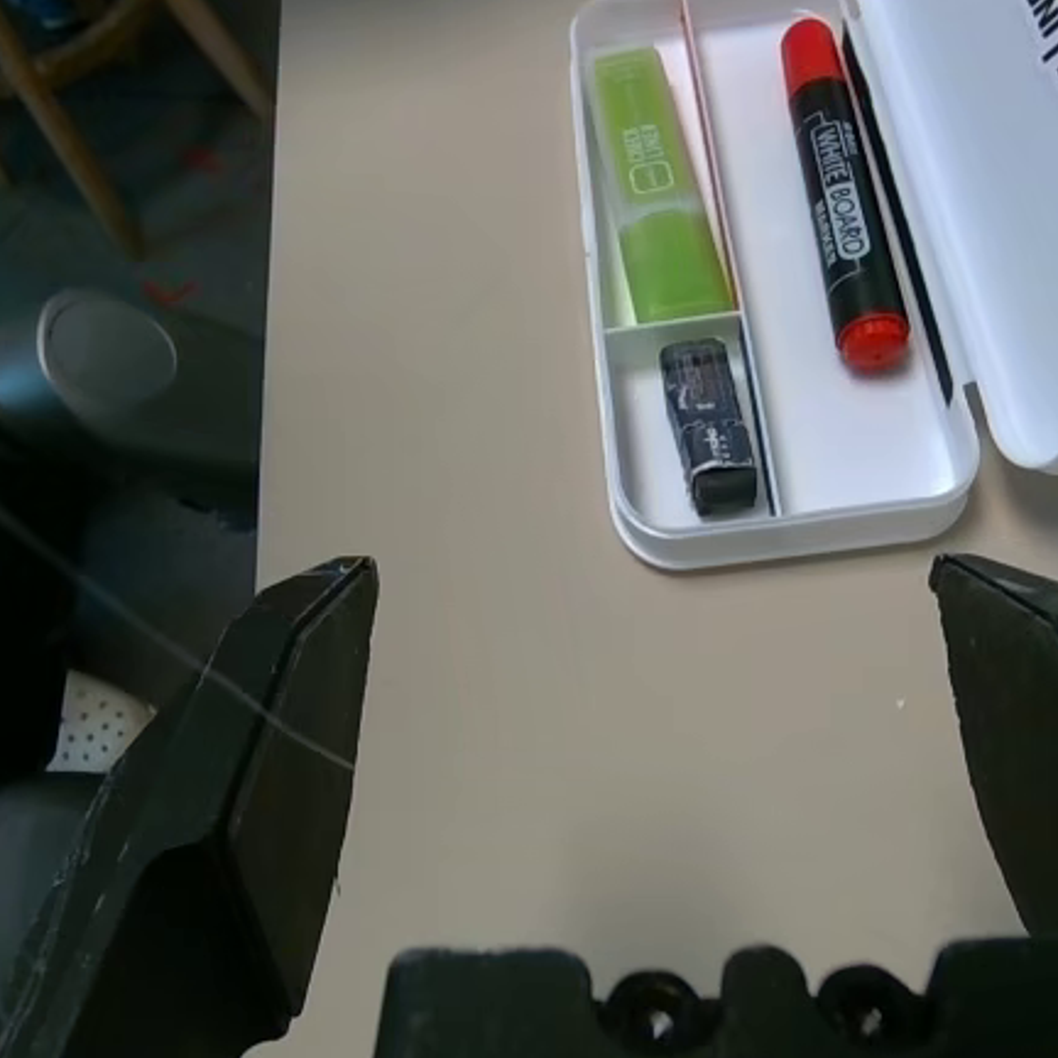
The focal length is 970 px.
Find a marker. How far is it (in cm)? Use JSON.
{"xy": [870, 322], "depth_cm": 23.8}
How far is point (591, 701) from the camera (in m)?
0.216
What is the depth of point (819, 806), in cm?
20.1
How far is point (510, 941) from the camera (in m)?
0.195
